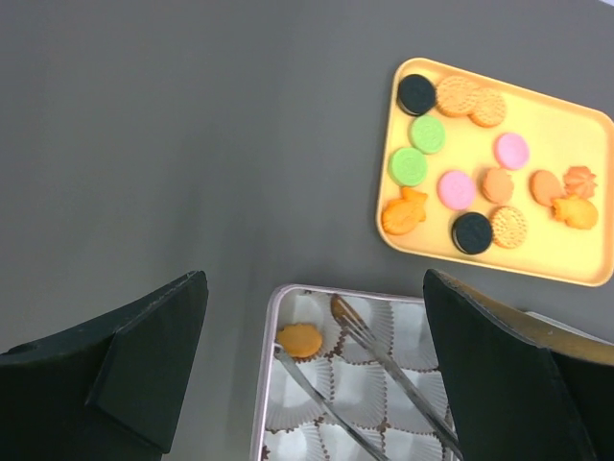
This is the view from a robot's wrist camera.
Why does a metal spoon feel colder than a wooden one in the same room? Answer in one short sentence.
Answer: Metal conducts heat away from your hand faster than wood does.
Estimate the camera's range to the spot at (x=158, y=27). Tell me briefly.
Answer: About 14.7 inches from the camera.
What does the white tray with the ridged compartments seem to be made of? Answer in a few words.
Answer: Thin molded plastic
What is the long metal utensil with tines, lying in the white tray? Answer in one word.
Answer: Fork
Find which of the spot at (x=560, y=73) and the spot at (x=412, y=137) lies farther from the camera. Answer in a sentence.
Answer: The spot at (x=560, y=73) lies farther out.
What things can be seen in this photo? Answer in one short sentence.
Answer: A yellow-orange tray of toy-like biscuits and colored discs, a white compartment tray with metal utensils, and two black gripper fingers are on a grey surface.
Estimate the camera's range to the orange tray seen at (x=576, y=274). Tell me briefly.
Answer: Roughly 17.4 inches from the viewpoint.
